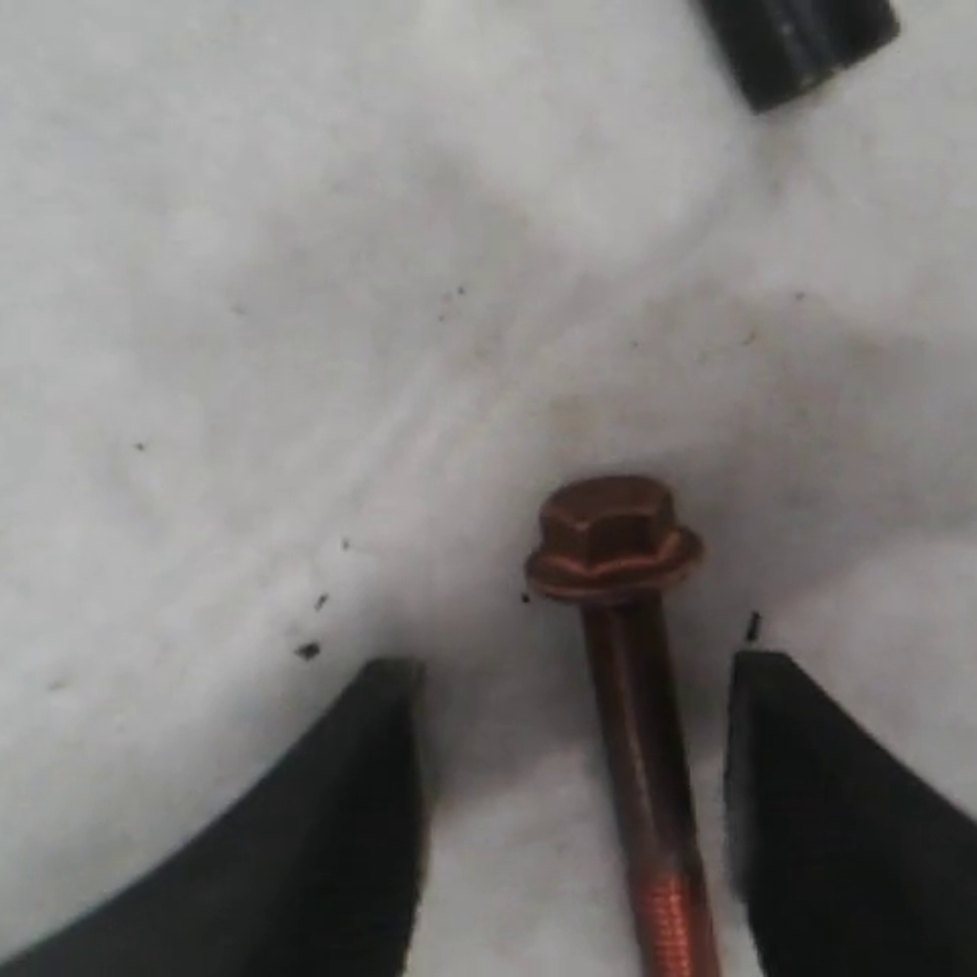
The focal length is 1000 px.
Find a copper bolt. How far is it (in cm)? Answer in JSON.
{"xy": [615, 548], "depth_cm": 11.2}
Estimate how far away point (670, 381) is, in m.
0.124
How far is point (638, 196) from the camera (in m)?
0.121
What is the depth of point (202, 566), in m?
0.114
